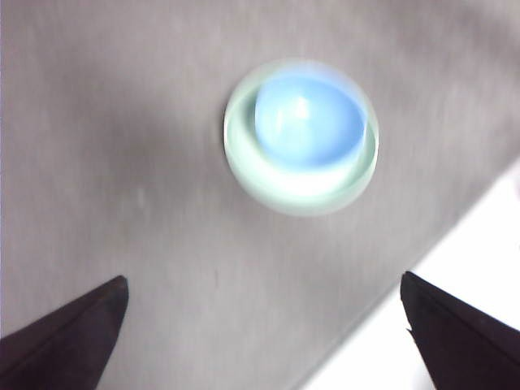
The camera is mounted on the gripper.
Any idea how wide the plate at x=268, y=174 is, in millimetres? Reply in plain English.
The breadth of the plate at x=268, y=174 is about 212 mm.
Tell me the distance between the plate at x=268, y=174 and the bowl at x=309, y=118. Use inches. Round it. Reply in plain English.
The actual distance between the plate at x=268, y=174 and the bowl at x=309, y=118 is close to 4 in.
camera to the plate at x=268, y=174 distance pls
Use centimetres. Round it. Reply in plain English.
Looking through the camera, the plate at x=268, y=174 is about 46 cm away.
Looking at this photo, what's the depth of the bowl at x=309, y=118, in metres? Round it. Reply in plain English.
From the viewpoint of this photo, the bowl at x=309, y=118 is 0.49 m away.
